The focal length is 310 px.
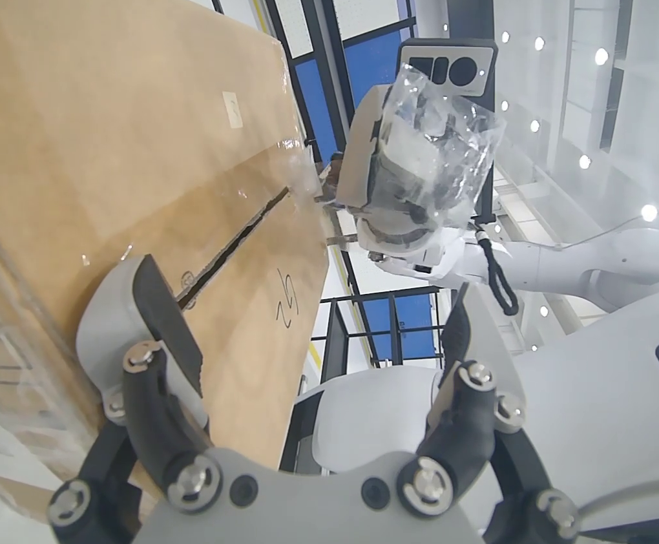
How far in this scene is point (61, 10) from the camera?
0.085 meters

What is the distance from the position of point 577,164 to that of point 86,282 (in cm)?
645.8

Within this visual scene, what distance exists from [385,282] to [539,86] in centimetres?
444.3

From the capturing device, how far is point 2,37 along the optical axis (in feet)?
0.224

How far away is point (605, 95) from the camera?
13.973 feet

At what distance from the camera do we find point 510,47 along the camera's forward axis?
5.298 meters

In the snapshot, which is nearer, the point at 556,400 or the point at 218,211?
the point at 218,211

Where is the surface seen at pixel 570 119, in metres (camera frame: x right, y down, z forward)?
(3.817, -2.413, 4.885)

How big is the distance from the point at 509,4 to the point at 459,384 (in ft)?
23.795

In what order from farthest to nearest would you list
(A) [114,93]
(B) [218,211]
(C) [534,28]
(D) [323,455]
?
(C) [534,28] → (D) [323,455] → (B) [218,211] → (A) [114,93]

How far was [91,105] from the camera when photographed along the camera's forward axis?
9.6cm

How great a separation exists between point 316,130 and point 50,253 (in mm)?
3002

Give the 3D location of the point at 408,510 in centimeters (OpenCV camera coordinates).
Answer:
(1.4, 4.1, 5.2)

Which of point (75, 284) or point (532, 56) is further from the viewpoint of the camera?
point (532, 56)

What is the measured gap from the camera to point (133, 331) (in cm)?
7.9

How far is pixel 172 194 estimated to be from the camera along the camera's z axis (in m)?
0.132

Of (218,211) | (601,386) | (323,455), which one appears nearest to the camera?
(218,211)

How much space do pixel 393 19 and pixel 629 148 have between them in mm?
4095

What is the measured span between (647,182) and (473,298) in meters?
5.829

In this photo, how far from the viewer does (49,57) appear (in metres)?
0.082

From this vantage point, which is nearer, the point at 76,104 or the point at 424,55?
the point at 76,104

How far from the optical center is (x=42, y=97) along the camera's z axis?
7.9 centimetres

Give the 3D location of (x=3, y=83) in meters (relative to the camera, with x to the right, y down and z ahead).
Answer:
(-0.085, -0.049, 0.069)
